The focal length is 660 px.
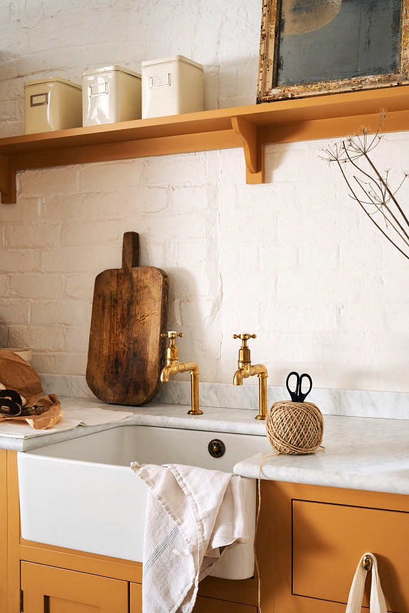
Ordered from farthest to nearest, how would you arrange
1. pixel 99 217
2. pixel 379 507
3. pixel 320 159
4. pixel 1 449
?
pixel 99 217
pixel 320 159
pixel 1 449
pixel 379 507

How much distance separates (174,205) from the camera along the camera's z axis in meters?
2.09

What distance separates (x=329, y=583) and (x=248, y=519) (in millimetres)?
192

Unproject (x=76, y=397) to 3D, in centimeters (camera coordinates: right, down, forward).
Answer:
(-43, 31, 223)

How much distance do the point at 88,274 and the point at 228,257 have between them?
1.67 feet

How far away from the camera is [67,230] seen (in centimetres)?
226

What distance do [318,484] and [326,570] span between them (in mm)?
164

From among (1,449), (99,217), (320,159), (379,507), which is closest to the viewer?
(379,507)

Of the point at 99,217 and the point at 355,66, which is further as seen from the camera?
the point at 99,217

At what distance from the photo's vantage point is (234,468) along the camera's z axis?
1.31 meters

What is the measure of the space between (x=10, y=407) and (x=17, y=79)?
1.24 m

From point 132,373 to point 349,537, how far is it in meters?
0.98

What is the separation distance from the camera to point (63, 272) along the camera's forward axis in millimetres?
2268

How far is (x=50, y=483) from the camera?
1454mm

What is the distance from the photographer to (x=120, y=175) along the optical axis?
7.14 feet

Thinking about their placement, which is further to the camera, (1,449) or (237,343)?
(237,343)

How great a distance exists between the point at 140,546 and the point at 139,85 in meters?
1.40

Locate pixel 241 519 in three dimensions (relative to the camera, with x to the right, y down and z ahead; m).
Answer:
(0.07, 0.40, 1.25)

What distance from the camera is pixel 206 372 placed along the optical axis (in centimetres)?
205

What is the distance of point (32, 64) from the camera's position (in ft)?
7.65

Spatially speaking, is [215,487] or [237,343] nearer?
[215,487]

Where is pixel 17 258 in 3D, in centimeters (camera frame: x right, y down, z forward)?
(-67, -17, 235)

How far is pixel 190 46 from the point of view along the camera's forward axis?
2.07 m
